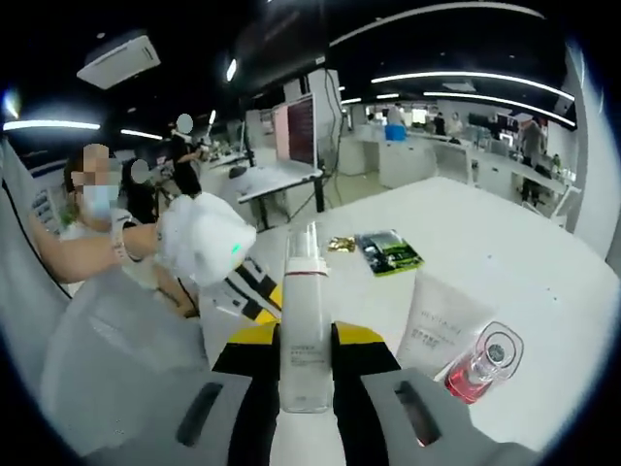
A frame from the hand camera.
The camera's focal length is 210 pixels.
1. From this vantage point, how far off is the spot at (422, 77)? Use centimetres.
332.8 cm
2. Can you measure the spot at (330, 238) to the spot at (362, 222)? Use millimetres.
119 mm
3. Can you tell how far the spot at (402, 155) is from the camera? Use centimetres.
234.2 cm
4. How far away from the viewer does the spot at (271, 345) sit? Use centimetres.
8.3 cm
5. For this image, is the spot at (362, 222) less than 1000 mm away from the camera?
yes
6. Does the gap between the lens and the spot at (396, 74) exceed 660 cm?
no
